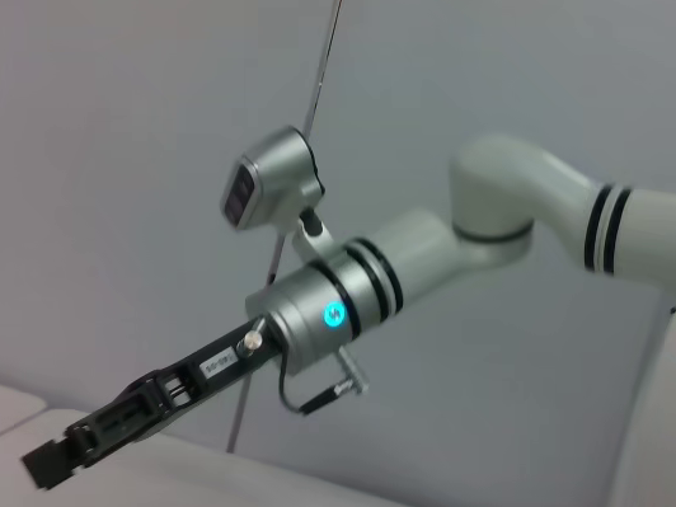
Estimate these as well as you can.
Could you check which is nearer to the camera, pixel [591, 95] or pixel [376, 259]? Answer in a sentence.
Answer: Pixel [376, 259] is closer.
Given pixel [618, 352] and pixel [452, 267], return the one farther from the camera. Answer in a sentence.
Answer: Pixel [618, 352] lies farther out.
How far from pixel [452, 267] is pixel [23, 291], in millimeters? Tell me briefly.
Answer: Best guess: 533 millimetres.
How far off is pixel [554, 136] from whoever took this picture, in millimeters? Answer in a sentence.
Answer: The camera is 772 millimetres from pixel [554, 136].
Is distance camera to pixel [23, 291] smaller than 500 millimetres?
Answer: no
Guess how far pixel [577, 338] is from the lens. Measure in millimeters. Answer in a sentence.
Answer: Its depth is about 790 millimetres.
